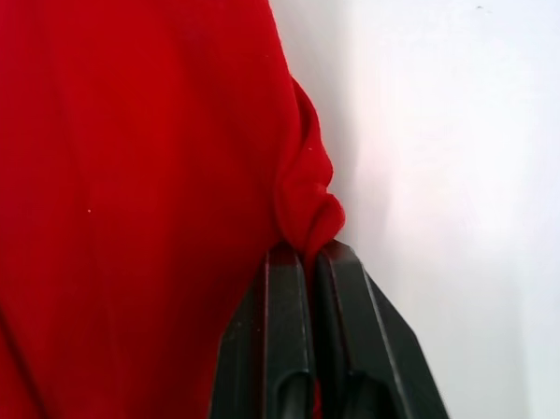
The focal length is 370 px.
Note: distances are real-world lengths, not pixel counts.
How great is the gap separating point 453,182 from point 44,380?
133mm

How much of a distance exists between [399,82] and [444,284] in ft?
0.189

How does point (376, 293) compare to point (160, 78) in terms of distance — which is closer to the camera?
point (376, 293)

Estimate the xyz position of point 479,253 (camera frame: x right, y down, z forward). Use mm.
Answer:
(55, 12, 100)

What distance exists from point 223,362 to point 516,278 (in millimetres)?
84

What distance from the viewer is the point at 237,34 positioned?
87 millimetres

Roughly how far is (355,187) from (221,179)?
3.7cm

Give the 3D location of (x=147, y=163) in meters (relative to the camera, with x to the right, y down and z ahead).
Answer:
(-0.036, -0.013, 0.100)

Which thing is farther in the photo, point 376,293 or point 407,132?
point 407,132

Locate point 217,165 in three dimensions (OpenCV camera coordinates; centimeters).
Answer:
(-1.7, -1.2, 9.8)

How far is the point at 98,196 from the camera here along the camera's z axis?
102 mm

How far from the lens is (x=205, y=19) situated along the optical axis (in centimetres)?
8.8

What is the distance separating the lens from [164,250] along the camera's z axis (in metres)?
0.100

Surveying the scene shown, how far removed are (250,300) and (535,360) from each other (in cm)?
8.6

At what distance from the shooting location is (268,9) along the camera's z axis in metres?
0.087

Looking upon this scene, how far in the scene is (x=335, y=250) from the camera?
76 millimetres

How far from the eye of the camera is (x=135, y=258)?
0.101m

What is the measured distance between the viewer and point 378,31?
101 millimetres

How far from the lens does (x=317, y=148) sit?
0.275 feet

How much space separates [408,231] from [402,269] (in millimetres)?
11
